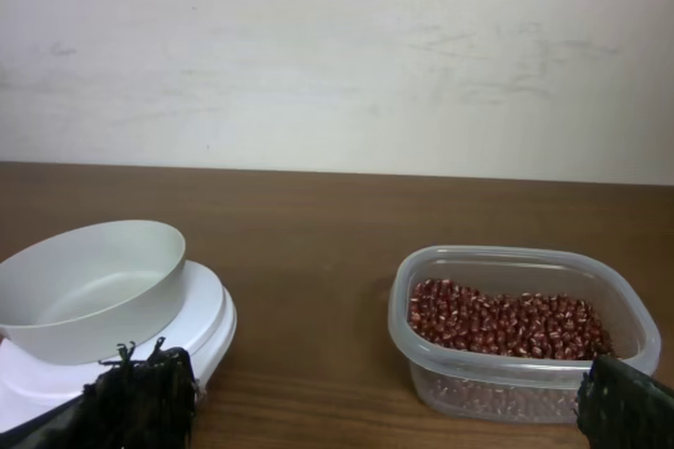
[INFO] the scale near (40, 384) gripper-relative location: Left: 22 centimetres / down: 12 centimetres / forward: 11 centimetres.
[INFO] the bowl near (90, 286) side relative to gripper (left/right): Left.
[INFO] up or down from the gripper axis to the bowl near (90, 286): Down.
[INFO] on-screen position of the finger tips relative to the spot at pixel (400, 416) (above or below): Above.
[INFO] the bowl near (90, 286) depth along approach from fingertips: 20 centimetres.
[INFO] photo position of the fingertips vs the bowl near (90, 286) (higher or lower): Lower.
